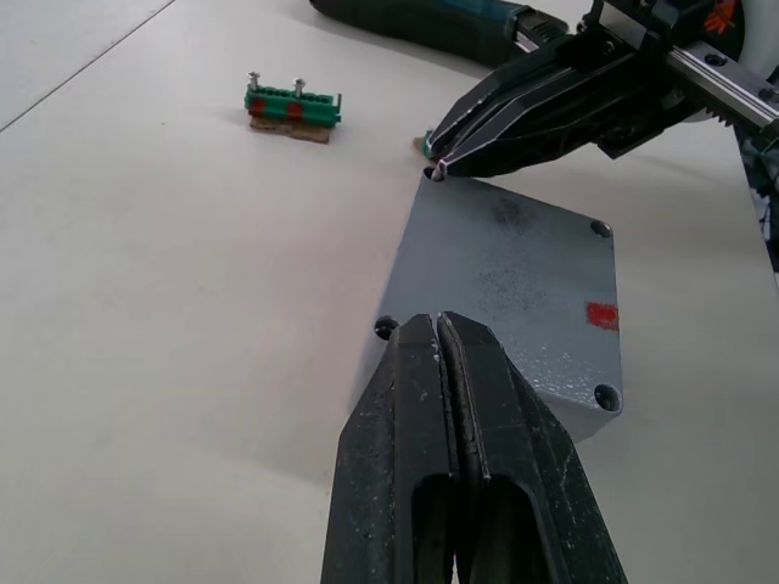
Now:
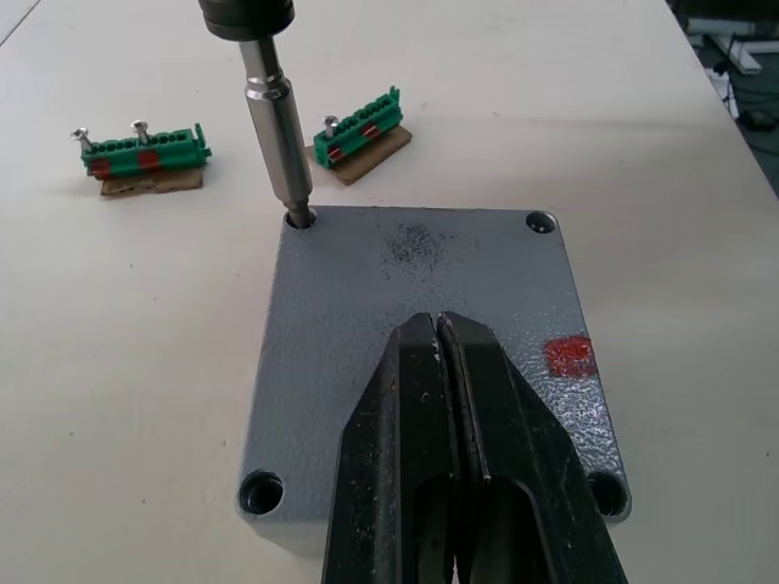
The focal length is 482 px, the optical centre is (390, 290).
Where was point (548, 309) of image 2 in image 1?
[589, 280]
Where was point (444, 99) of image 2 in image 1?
hidden
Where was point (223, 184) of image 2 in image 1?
[342, 146]
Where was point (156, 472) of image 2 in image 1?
[262, 330]
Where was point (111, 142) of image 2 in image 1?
[271, 89]
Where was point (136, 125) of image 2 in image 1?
[297, 81]
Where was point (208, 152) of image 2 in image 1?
[339, 119]
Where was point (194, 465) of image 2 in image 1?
[291, 333]
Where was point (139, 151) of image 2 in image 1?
[290, 101]
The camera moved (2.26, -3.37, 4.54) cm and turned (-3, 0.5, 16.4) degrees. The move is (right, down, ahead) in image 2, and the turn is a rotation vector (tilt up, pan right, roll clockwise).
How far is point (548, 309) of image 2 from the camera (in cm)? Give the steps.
Same point in image 1: (589, 280)
Lens distortion: small
With the camera's turn undone = (589, 280) rotated by (3, -0.5, -16.4) degrees = (571, 200)
Shift in y = 200 − 309 = -109 px
Pixels from centre = 200 − 290 = -90 px
Depth = (focal length × move down − pixels from centre × move ahead) / shift = (482 × (-3.37) − (-90) × 4.54) / (-109) = (-1624.34 − (-408.6)) / (-109) = -1215.74 / (-109) = 11.2 cm
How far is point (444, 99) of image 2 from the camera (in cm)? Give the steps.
Same point in image 1: hidden, so can't triangulate
Estimated depth ≈ 24.7 cm
